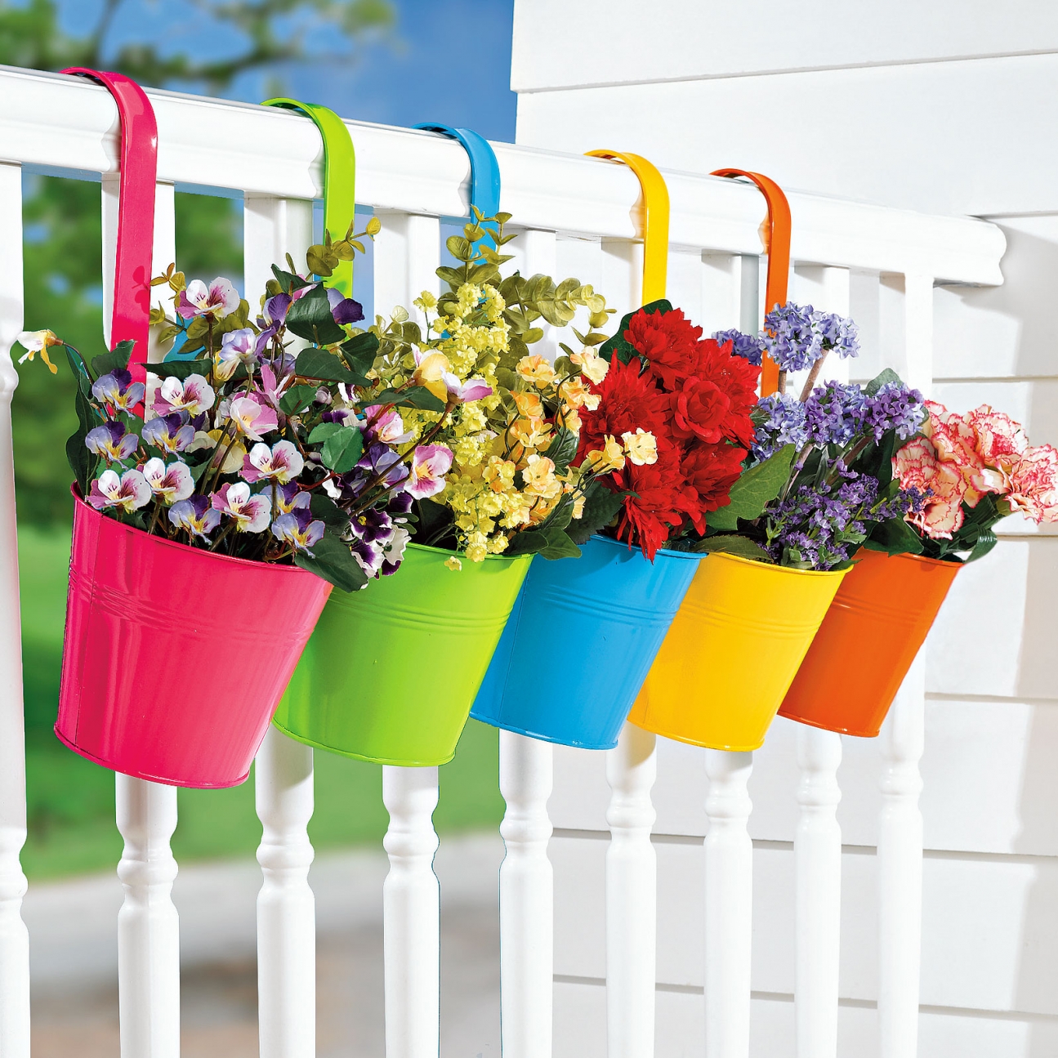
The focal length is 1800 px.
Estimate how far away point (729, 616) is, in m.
1.234
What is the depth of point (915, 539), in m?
1.295
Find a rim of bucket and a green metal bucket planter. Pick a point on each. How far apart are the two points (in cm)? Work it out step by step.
Rim of bucket: pixel (189, 547), depth ≈ 97.0 cm
Green metal bucket planter: pixel (402, 660), depth ≈ 107.1 cm
Gap in the image plane ≈ 12.8 cm
Depth gap = 107.1 − 97.0 = 10.1 cm
Total distance = √(gap in the image plane² + depth gap²) = √(12.8² + 10.1²) = 16.3 cm
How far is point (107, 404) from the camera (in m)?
0.984
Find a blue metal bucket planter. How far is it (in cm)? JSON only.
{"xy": [595, 638], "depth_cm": 114.7}
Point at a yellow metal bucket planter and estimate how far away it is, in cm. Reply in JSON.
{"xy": [732, 652], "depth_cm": 123.9}
